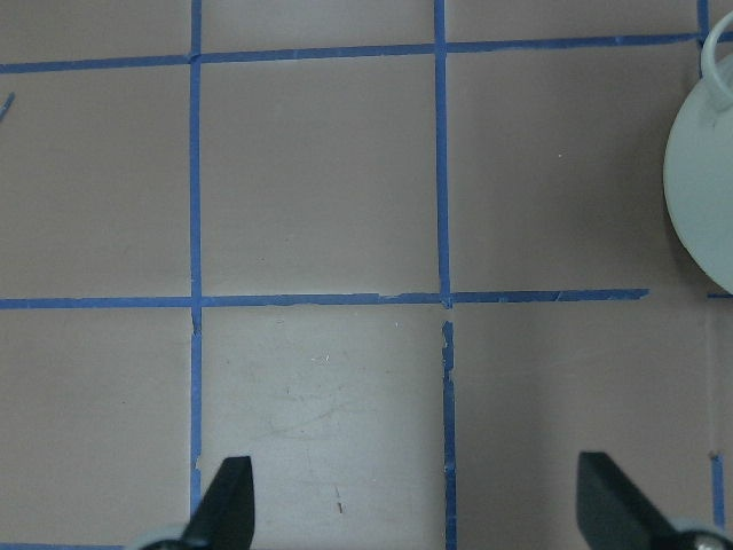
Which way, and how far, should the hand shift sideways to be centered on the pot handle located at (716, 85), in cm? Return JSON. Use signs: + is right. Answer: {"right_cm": 27.4}
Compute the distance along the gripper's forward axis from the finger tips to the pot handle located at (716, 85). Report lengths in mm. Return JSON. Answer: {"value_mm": 294}
